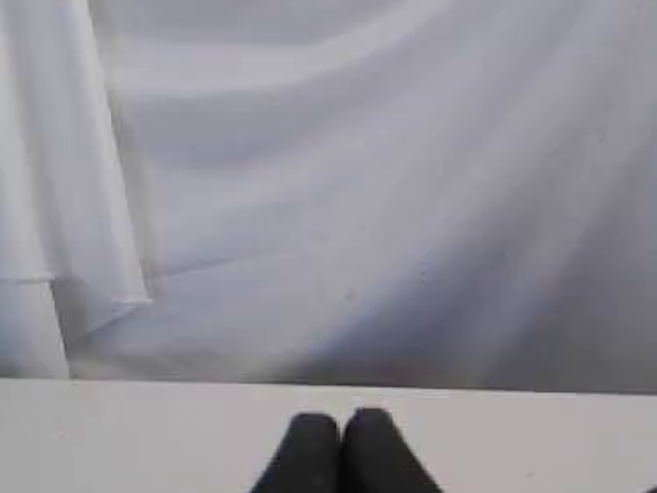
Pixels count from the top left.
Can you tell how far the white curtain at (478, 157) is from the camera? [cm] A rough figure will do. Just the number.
84
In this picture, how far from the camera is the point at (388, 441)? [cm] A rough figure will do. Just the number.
11
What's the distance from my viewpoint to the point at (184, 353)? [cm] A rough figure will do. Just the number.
90
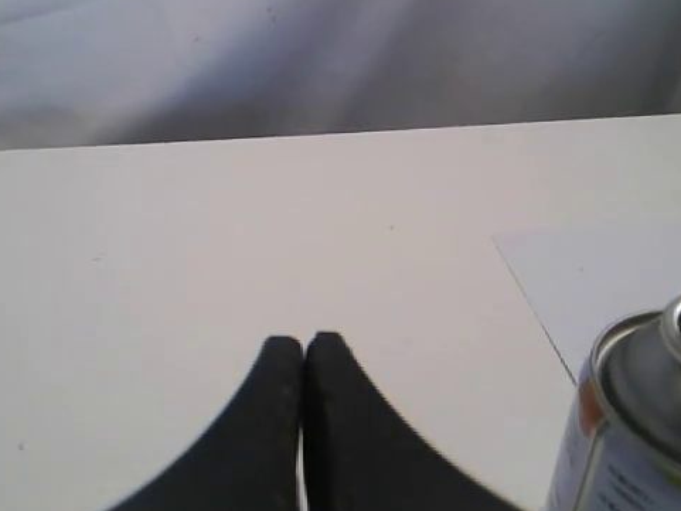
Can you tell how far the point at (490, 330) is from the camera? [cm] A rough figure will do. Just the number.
38
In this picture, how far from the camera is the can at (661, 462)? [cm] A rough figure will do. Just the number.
16
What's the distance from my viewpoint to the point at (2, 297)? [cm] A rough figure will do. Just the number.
40
